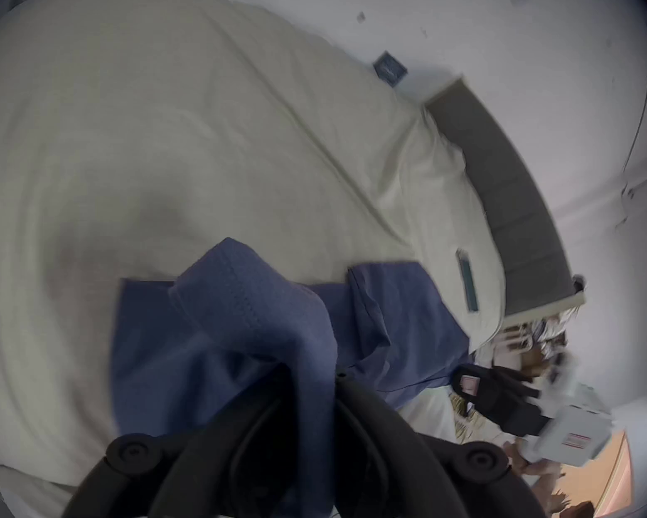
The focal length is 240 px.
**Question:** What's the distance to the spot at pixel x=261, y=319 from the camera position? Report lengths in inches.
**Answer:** The camera is 3.5 inches from the spot at pixel x=261, y=319.

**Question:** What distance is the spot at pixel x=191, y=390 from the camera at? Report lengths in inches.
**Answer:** 5.2 inches from the camera.

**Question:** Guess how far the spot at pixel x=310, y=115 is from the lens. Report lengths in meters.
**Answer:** Roughly 0.343 meters from the viewpoint.

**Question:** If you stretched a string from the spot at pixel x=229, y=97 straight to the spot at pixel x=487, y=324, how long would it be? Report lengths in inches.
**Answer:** That's roughly 31.6 inches.

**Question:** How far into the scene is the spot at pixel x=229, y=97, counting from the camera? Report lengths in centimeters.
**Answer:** 25.1 centimeters from the camera.

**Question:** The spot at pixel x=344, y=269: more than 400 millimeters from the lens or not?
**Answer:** Nope

